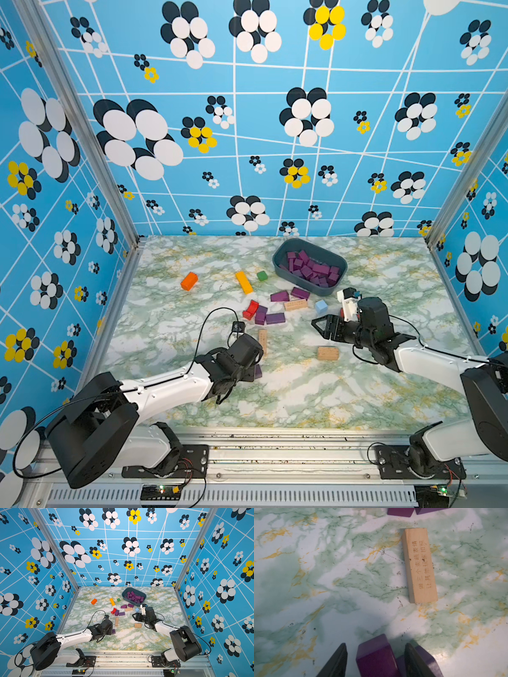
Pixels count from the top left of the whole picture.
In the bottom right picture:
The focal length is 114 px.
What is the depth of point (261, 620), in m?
0.12
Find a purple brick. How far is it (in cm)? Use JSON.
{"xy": [377, 663], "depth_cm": 9.0}
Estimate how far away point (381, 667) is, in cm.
9.0
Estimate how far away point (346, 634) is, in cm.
12.0
